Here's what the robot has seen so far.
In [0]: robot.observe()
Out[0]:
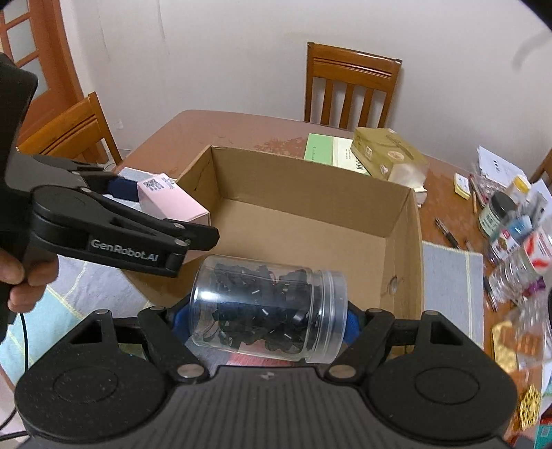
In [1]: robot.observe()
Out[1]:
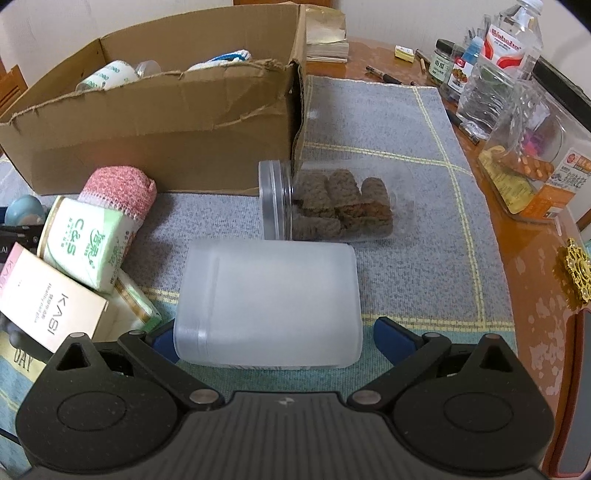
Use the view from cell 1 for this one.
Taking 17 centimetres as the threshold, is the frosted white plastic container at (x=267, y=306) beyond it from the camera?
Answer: nope
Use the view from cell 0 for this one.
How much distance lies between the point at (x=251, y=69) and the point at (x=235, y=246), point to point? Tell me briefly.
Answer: Straight line: 100.7 centimetres.
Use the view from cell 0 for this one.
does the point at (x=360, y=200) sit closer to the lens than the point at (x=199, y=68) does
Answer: yep
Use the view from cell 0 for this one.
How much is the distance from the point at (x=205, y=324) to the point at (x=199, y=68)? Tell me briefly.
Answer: About 133.4 centimetres apart.
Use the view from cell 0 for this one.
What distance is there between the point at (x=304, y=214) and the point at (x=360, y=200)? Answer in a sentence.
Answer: They're about 9.1 centimetres apart.
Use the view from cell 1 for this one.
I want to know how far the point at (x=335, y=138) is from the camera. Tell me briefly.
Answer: About 23.7 centimetres from the camera.
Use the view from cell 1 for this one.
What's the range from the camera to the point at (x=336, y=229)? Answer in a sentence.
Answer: The point at (x=336, y=229) sits about 15.4 centimetres away.
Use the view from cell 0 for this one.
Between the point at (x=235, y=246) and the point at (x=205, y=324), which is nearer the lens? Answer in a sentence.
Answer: The point at (x=205, y=324) is nearer the lens.
